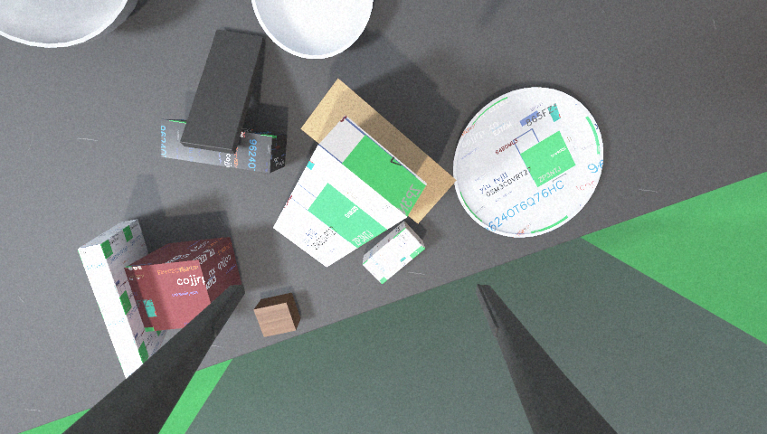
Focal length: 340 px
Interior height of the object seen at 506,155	10 millimetres
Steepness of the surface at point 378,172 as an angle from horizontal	42°
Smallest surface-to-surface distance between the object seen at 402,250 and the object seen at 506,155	58 millimetres
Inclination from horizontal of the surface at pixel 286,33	47°
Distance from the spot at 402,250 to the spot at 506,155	149 millimetres
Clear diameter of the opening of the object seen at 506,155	150 millimetres
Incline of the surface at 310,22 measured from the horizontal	0°
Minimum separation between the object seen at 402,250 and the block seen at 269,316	99 millimetres
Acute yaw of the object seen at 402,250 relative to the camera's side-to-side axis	42°
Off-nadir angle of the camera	15°
